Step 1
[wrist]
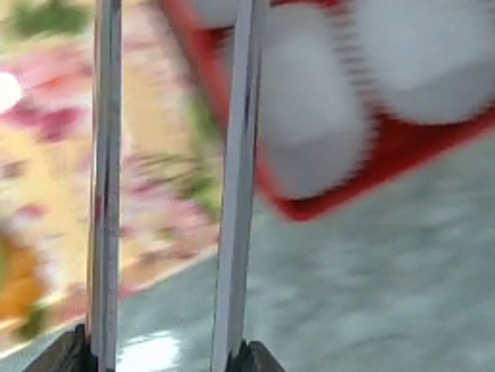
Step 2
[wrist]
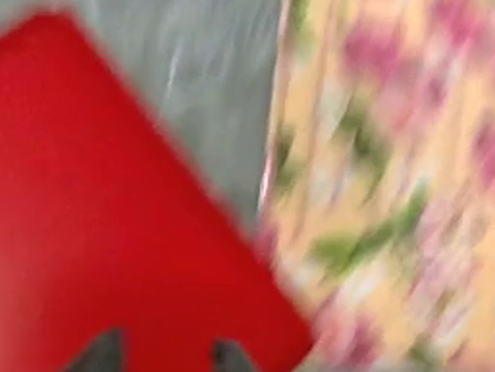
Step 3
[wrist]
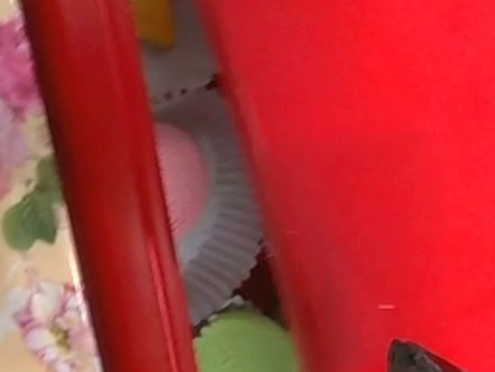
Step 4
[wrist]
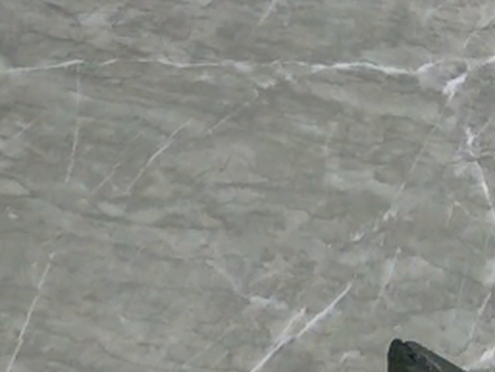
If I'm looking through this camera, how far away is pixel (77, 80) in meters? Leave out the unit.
0.323
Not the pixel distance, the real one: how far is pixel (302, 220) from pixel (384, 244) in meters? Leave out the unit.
0.033
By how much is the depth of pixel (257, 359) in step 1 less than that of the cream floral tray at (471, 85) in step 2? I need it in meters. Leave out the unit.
0.278
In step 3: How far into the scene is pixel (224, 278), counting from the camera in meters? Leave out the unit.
0.277
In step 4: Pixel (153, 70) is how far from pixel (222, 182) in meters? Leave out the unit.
0.068
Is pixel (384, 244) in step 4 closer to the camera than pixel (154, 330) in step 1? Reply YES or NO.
YES.
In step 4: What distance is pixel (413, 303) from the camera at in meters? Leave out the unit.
0.281
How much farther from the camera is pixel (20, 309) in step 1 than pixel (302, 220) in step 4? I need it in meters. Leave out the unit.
0.058
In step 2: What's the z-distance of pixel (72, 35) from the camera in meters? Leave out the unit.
0.353
